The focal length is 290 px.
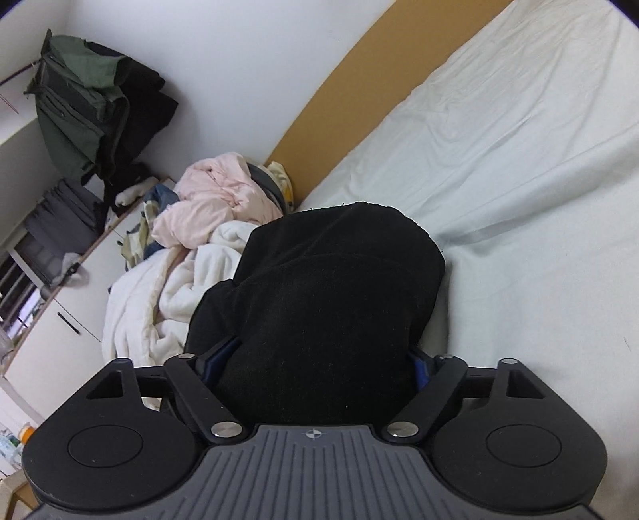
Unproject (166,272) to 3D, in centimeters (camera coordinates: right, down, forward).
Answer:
(-38.5, 0.4, 69.0)

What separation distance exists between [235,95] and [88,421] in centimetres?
116.3

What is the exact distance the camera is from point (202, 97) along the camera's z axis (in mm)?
983

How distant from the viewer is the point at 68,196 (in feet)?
4.198

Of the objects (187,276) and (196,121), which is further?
(196,121)

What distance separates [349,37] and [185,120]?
78.2 cm

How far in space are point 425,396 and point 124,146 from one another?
1400 mm

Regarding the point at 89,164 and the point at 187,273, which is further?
the point at 89,164

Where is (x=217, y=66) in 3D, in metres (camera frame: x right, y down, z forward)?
(-0.370, -0.743, 0.861)

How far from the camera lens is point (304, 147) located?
3.365 feet

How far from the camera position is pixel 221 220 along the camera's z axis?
713 mm

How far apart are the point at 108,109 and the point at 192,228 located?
2.345 ft

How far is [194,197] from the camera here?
84.5 cm

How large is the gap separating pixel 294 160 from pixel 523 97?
36.03 inches

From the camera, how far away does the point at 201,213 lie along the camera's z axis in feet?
2.290

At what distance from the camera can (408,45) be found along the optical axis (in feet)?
2.076

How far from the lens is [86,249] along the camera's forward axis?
1.226 meters

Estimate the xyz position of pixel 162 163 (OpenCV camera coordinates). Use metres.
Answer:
(-0.804, -0.550, 1.326)

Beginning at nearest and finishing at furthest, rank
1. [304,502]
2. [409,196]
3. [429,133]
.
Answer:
[304,502] < [409,196] < [429,133]

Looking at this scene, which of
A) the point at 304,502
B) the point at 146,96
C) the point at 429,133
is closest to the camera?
the point at 304,502

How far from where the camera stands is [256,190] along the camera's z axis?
847mm

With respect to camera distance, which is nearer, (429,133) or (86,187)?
(429,133)

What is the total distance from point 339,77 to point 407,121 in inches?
13.36
